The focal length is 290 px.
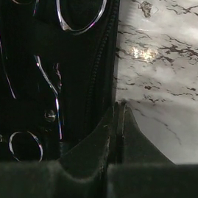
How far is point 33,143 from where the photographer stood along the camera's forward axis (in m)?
0.171

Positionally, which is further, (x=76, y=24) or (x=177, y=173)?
(x=76, y=24)

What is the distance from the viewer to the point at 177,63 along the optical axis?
13.1 centimetres

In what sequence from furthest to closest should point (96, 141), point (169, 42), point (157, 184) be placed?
point (169, 42) > point (96, 141) > point (157, 184)

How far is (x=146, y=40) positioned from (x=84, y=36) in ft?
0.097

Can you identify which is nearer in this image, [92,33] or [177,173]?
[177,173]

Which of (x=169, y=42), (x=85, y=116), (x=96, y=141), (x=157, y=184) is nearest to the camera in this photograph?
(x=157, y=184)

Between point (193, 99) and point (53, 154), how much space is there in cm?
8.5

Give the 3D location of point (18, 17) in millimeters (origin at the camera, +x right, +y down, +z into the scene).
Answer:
(-38, -39, 141)

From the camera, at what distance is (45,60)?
0.147 meters

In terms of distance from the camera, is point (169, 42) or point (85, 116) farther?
point (85, 116)

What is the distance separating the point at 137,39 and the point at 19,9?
2.28 inches

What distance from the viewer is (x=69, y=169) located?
0.255 feet

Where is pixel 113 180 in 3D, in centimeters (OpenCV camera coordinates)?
(0.2, 0.9, 3.5)

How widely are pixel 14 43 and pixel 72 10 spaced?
3.5cm

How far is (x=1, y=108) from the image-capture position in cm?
16.4

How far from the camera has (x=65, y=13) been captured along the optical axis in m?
0.135

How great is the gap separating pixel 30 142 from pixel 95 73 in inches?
2.28

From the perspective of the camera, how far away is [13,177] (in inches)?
1.42

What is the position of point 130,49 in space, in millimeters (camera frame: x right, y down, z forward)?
(15, -24, 138)

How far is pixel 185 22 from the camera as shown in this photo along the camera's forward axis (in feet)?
0.400

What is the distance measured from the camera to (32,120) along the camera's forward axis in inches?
6.47

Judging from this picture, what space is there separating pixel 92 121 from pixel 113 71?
32 millimetres
